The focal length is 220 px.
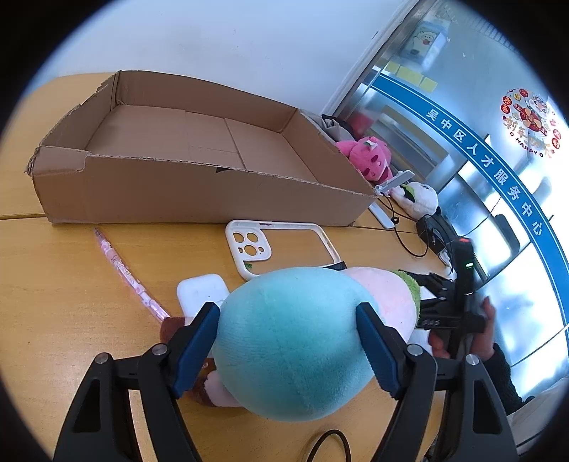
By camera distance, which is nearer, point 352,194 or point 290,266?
point 290,266

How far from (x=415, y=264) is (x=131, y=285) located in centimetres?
52.8

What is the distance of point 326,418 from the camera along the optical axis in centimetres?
15.1

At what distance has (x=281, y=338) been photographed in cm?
9.0

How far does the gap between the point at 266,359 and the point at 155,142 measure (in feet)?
1.07

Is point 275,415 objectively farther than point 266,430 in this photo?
No

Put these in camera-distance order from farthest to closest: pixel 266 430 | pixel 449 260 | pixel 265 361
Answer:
pixel 449 260 → pixel 266 430 → pixel 265 361

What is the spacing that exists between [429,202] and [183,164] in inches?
28.77

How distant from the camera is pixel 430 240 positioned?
578 millimetres

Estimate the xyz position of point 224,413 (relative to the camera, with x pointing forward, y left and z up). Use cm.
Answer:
(12.1, 4.5, -12.3)

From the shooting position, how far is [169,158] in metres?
0.25

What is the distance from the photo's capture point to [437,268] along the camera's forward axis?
20.93 inches

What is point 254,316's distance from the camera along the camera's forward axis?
0.10 metres

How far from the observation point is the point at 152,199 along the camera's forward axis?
156 mm

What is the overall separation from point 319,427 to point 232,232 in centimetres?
21.5

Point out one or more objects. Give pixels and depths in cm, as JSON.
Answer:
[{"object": "open cardboard box", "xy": [178, 192], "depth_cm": 16.3}, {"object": "white earbud case", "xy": [201, 293], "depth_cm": 15.8}, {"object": "white phone case", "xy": [249, 245], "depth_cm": 23.9}, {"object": "white plush", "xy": [416, 199], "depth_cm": 62.5}, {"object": "plush toy", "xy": [292, 348], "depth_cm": 8.8}, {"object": "pink plush", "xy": [366, 156], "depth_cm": 58.3}]

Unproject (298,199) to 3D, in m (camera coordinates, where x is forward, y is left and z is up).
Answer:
(0.241, -0.014, 0.053)

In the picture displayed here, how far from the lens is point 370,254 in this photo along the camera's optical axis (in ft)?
1.21
